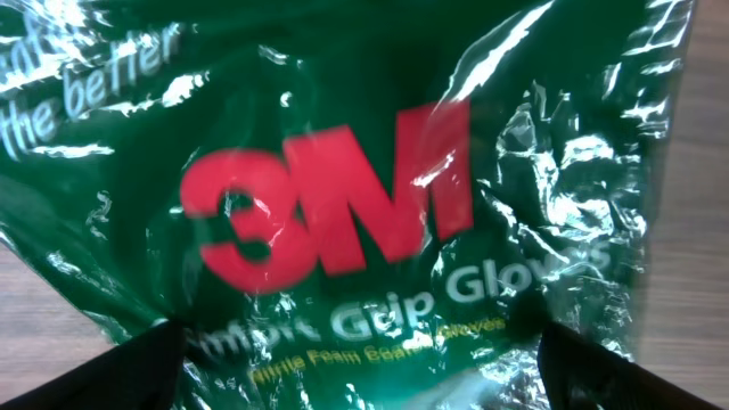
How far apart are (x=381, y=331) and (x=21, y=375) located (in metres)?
0.10

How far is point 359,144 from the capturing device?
86 mm

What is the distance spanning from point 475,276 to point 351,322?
0.117ft

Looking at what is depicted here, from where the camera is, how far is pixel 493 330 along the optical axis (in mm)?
104

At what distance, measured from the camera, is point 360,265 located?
3.73 inches

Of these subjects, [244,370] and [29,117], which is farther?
[244,370]

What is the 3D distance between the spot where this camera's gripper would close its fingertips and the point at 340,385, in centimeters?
2.1

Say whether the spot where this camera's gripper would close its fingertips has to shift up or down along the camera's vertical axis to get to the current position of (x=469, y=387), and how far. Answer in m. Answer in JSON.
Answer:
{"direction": "down", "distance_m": 0.020}

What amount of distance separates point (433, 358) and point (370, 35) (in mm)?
86

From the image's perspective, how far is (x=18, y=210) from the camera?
0.271ft

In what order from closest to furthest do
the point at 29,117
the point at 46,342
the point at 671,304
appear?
the point at 29,117 < the point at 46,342 < the point at 671,304

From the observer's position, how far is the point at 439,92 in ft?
0.28

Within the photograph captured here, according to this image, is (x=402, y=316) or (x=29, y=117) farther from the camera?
(x=402, y=316)

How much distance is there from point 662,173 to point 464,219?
0.06 m

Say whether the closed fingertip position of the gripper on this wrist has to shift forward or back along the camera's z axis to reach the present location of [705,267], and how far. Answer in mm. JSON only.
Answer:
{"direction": "forward", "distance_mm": 25}

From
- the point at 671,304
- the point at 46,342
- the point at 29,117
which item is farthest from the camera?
the point at 671,304

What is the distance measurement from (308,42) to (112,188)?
5.5 cm

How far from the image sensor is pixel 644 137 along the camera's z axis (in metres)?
0.10

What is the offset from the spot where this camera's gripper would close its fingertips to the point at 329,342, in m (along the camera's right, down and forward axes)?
(-0.008, 0.003, 0.006)

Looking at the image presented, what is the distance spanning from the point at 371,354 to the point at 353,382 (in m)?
0.01

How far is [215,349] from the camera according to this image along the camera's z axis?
99 millimetres

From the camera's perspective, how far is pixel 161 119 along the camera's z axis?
8.0 centimetres

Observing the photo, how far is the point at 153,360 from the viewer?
0.08 metres

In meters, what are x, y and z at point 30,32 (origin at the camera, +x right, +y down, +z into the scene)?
(-0.064, -0.033, 0.071)

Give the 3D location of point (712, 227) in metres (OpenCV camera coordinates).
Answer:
(0.109, 0.007, 0.113)

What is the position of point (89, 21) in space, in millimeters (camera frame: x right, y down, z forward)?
(-53, -36, 71)

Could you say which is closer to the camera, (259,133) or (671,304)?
(259,133)
